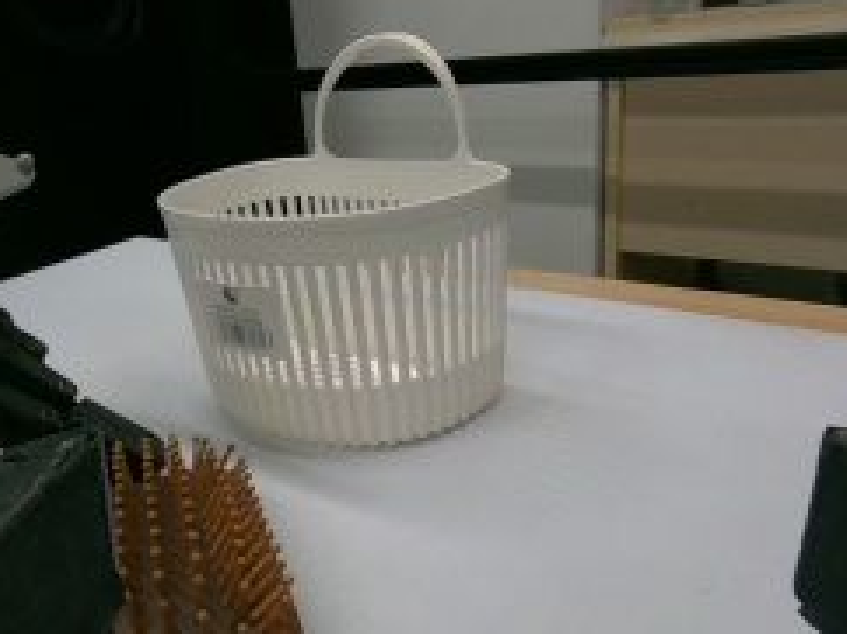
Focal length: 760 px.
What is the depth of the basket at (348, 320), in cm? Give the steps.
Real size ≈ 13.8 cm
Edges: (188, 296), (504, 206)
Apparent size = sqrt((504 - 188)^2 + (296 - 206)^2) = 329 px
Depth = focal length * real size / apparent size = 760 * 13.8 / 329 = 31.9 cm
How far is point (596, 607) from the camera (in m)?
0.23
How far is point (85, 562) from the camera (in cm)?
8.4
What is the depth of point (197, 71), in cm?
128.5
